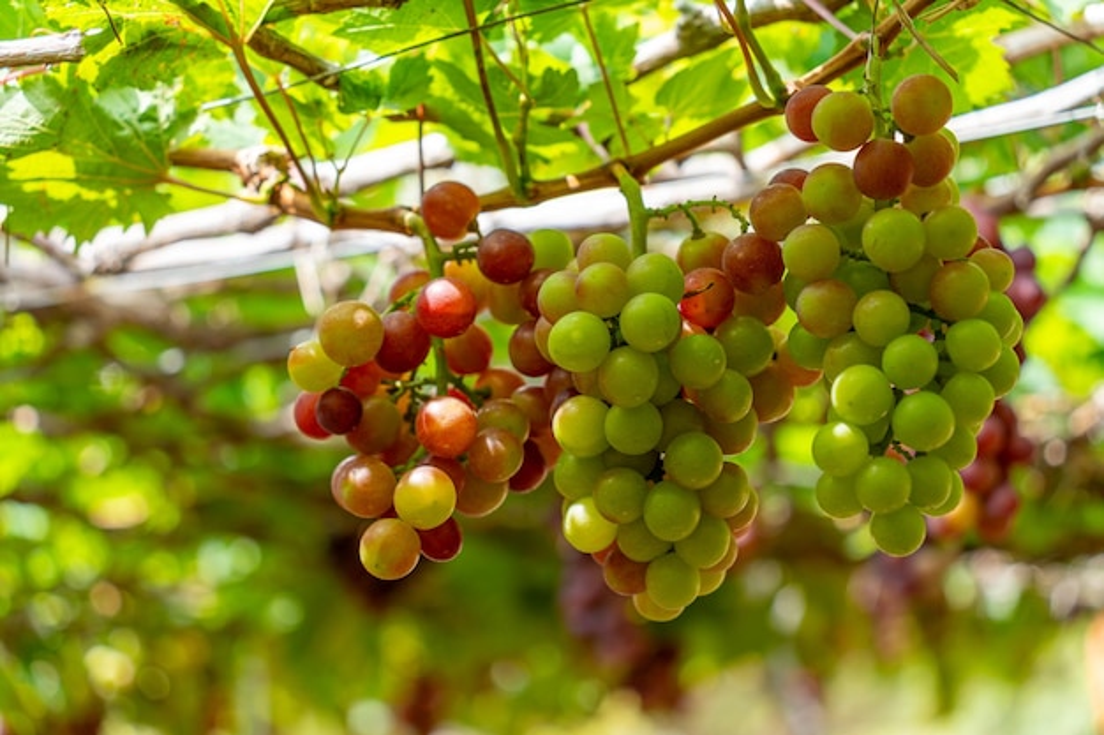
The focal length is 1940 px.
Q: Given the grape stem seen at (434, 274) and the grape bunch seen at (895, 307), return the one closer to the camera. Reply in plain English.
A: That would be the grape bunch.
Q: In this picture, how far from the camera is the pink grape cluster seen at (418, 408)? Reply in plain English.
A: Looks like 0.725 meters.
Q: Depth of the green grape seen at (831, 194) from the viewer? Reply in plain English.
A: About 0.644 meters from the camera.
Q: what's the gap in depth from the point at (909, 289) to the point at (57, 170)
Reply in plain English.
A: 0.188 meters more distance.
Q: In this picture, how far from the camera is the point at (676, 443)? Reply in plain English.
A: 0.653 meters, roughly.
Q: What's the range from the camera to the point at (170, 18)? Reply in plain English.
A: That's 0.724 meters.
Q: How far is the point at (909, 289) from the grape stem seen at (434, 274)? Reply in plain English.
A: Somewhere around 0.187 meters.
